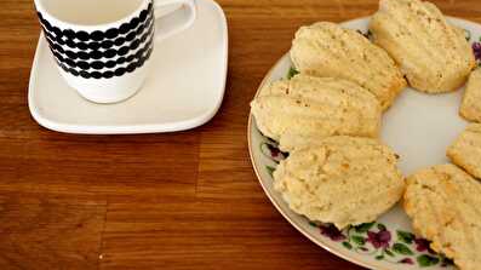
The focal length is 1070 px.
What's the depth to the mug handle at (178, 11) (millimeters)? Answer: 684
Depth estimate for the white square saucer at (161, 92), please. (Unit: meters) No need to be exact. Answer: 0.68
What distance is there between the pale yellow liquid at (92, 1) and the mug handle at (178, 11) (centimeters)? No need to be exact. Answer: 5
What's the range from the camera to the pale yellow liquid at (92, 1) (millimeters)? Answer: 669
